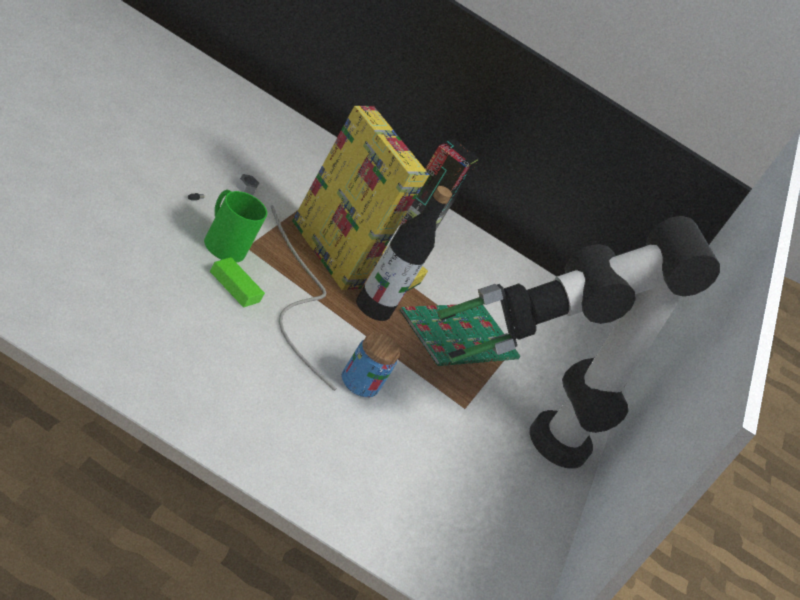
> Depth reading at the nut near x=247, y=184?
Around 2.90 m.
> distance from the box near x=359, y=197 to the book near x=455, y=333?
Around 0.34 m.
> Find the depth of the block near x=237, y=282.
Around 2.64 m.
